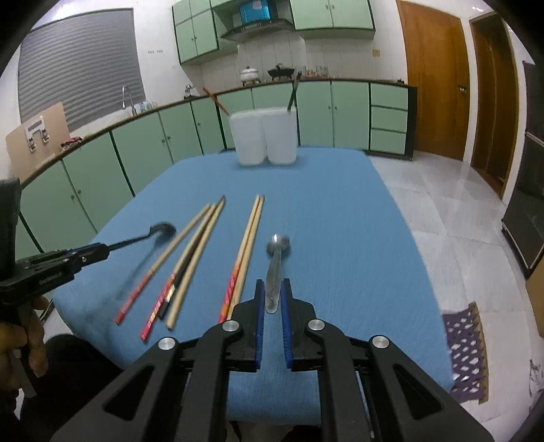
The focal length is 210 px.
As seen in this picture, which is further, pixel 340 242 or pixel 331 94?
pixel 331 94

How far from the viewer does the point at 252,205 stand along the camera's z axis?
1.078 feet

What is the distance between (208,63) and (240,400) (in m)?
3.407

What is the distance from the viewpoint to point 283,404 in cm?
11.4

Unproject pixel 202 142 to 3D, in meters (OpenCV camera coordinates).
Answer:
(-0.753, -0.967, 2.034)

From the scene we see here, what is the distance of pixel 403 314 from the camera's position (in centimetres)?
15.4

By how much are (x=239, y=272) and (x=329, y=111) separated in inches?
80.03

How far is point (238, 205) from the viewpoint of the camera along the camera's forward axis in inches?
13.22

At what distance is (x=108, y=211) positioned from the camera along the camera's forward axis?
1197mm

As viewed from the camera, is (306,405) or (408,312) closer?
(306,405)

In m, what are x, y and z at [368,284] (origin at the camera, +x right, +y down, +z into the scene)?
(0.096, 0.053, 0.188)

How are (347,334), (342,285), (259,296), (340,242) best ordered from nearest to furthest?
1. (259,296)
2. (347,334)
3. (342,285)
4. (340,242)

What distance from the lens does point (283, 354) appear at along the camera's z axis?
148 millimetres

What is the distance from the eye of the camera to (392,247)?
0.221 meters

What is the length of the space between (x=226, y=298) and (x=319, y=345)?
13.7 cm

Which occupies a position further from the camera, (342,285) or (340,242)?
(340,242)

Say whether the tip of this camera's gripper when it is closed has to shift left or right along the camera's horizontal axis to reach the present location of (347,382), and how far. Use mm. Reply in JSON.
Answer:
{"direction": "right", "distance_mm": 22}

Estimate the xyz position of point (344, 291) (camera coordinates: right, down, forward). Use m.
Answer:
(0.069, 0.058, 0.186)

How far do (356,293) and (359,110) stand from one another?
2.018m

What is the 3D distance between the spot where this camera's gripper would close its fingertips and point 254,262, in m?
0.105

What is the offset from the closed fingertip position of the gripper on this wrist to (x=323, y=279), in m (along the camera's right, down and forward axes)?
(0.051, 0.012, 0.073)

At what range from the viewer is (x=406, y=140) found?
1594mm

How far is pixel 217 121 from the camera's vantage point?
2185 millimetres

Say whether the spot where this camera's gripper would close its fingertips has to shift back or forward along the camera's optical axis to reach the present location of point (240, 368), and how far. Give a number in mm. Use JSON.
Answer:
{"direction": "back", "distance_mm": 63}

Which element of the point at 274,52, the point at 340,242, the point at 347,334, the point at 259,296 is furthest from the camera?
the point at 274,52

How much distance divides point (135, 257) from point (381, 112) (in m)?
2.122
